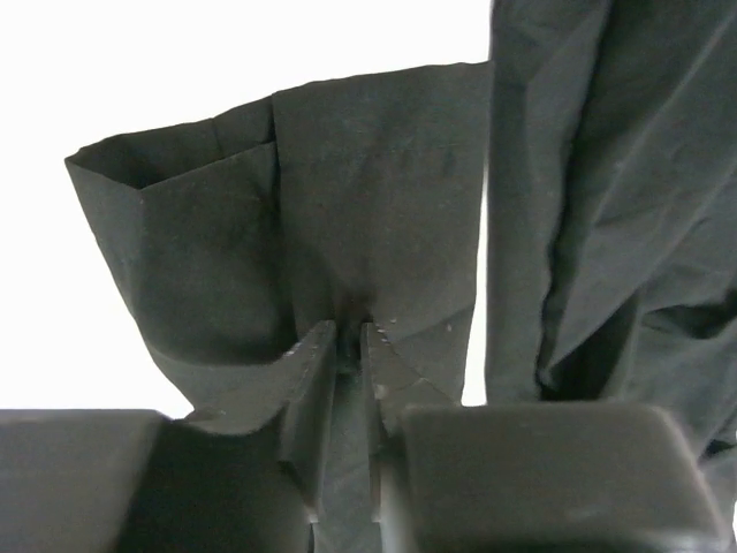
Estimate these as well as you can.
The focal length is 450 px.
If I'm looking through this camera, how far away is the spot at pixel [227, 425]? 67 millimeters
How far does the camera sit from the spot at pixel [255, 415]? 73 millimeters
Tell me the distance between the camera and the spot at pixel [60, 182]. 144 millimeters
What's the camera depth reading for the spot at pixel [397, 315]? 177 millimeters
Depth of the spot at pixel [614, 106] from the viewer? 167 millimeters
camera to the spot at pixel [309, 100] distance pls 142 millimeters
Need depth of the spot at pixel [523, 323] from the camera. 217 millimeters
